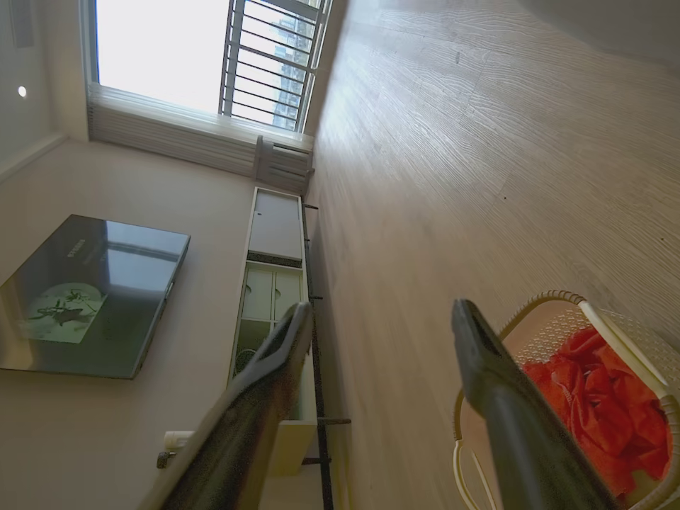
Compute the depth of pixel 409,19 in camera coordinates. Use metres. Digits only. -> 1.403
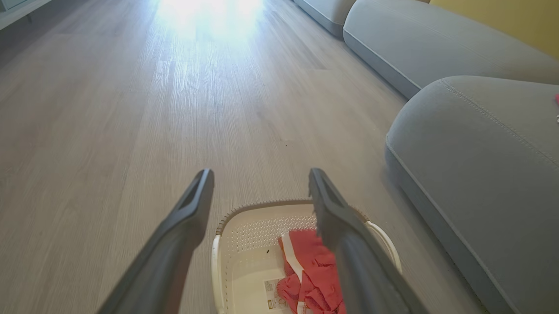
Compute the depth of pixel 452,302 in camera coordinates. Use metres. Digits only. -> 0.547
